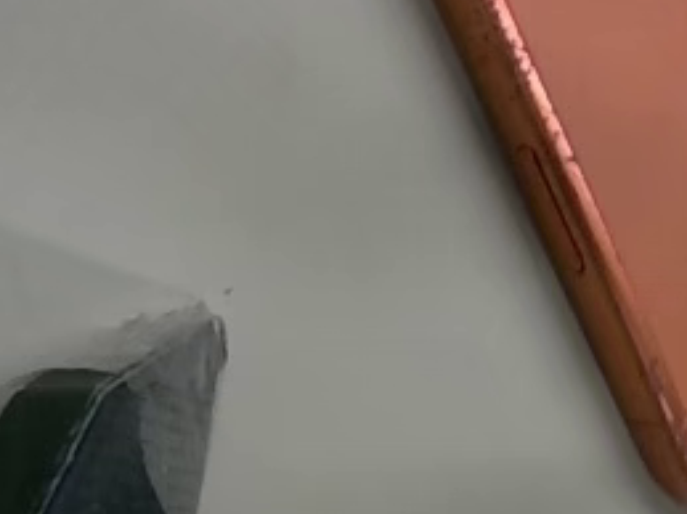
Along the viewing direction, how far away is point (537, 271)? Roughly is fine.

0.13 meters.

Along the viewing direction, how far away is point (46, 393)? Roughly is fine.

0.07 meters.

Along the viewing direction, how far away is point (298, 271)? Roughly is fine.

0.11 meters.

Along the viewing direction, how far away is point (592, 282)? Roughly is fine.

0.13 meters.

